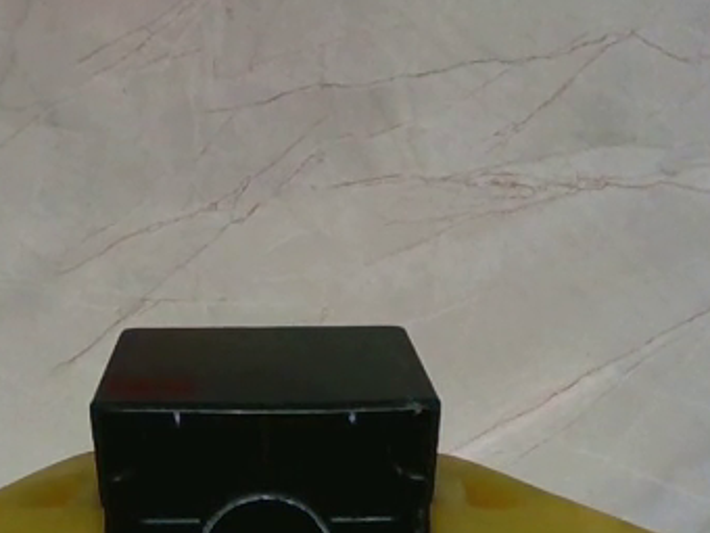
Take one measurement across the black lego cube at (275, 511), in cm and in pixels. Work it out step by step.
True size ~ 3.0 cm
Edges: (105, 511), (429, 511)
Size in pixels = 429 - 105 = 324 px
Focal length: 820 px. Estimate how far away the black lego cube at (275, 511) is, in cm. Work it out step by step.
Distance from the camera = focal length * true size / size in pixels = 820 * 3.0 / 324 = 7.6 cm
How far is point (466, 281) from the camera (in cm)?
19.6
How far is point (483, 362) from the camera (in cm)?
19.6
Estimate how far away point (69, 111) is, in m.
0.189
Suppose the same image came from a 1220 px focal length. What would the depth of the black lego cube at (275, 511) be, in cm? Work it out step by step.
Distance from the camera = focal length * true size / size in pixels = 1220 * 3.0 / 324 = 11.3 cm
